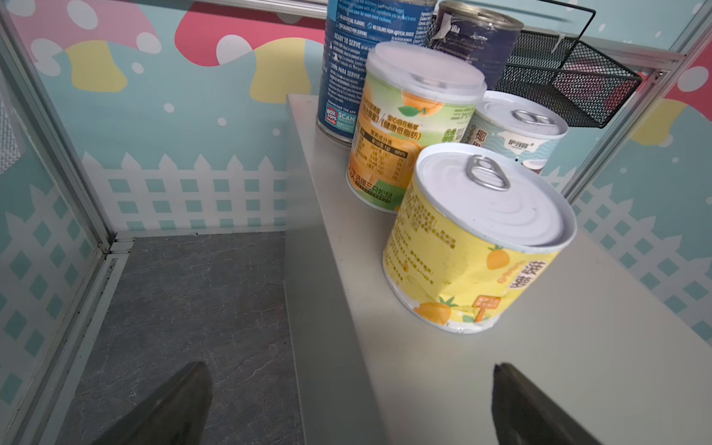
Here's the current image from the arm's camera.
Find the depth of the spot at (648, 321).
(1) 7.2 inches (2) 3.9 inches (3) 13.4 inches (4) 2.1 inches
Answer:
(1)
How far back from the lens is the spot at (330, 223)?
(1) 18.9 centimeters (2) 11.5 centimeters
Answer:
(1)
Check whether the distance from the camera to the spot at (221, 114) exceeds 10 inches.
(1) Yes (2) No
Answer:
(1)
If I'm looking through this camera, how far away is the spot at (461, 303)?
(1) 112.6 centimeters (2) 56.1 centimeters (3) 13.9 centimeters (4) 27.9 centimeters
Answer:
(3)
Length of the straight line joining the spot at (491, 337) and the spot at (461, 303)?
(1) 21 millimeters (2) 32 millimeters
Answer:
(2)
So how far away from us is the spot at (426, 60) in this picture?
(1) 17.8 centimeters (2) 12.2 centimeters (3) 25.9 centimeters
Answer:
(1)
